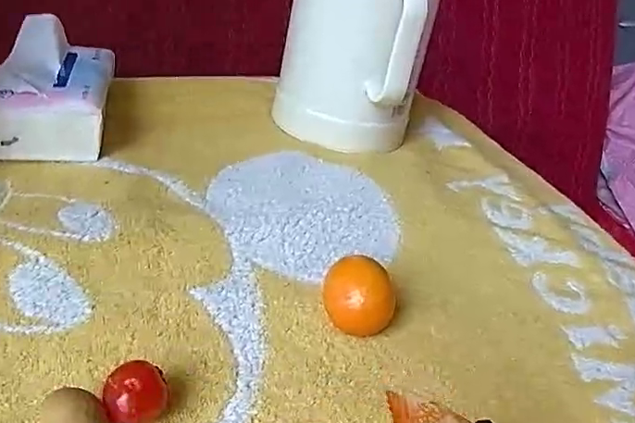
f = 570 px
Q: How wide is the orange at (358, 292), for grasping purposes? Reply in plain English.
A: Best guess: 1.5 inches.
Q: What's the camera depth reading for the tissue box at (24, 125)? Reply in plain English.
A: 14.6 inches from the camera.
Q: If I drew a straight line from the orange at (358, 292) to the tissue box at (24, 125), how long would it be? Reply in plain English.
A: It comes to 10.7 inches.
